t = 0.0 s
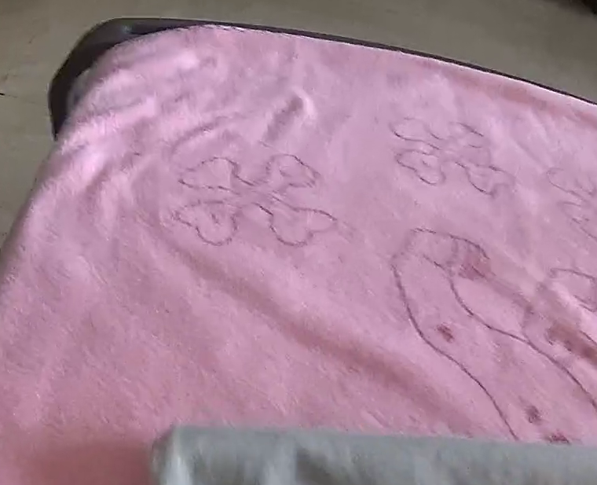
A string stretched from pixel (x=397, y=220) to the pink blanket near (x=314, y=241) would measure 4.5 cm.
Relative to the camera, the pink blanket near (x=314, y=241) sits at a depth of 24.7 cm.
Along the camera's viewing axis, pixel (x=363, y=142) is 30.6 cm out.
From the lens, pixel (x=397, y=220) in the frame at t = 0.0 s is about 26.6 cm away.
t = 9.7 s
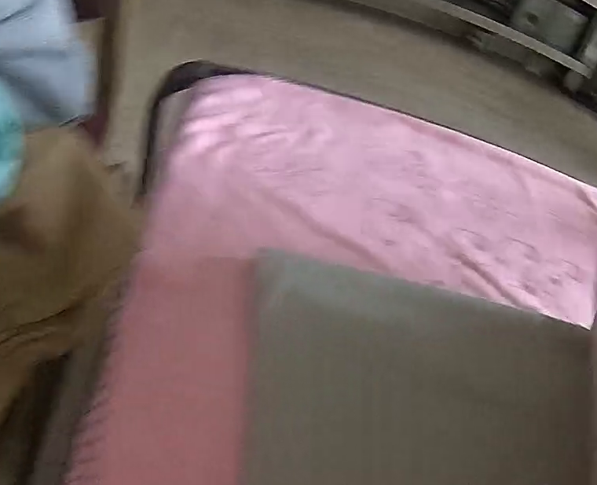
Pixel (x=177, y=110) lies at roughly 54.8 cm from the camera.
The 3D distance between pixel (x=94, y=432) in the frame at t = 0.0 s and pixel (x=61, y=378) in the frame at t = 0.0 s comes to 2.5 cm.
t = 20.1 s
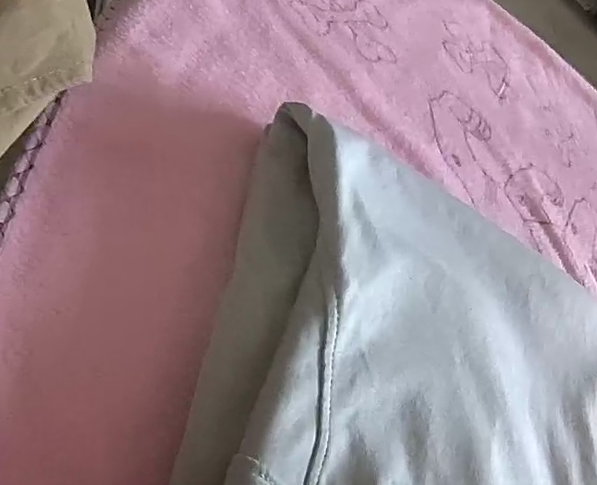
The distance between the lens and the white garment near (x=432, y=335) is 20.9 cm.
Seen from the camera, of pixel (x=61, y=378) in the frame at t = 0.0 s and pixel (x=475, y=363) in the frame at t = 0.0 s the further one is pixel (x=475, y=363) in the frame at t = 0.0 s.
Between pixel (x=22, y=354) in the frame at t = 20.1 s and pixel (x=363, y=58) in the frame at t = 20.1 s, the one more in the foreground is pixel (x=22, y=354) in the frame at t = 20.1 s.
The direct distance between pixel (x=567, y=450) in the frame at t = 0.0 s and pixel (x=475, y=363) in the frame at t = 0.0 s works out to 5.2 cm.
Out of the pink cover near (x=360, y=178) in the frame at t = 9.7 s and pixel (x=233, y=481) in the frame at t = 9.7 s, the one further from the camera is the pink cover near (x=360, y=178) in the frame at t = 9.7 s.
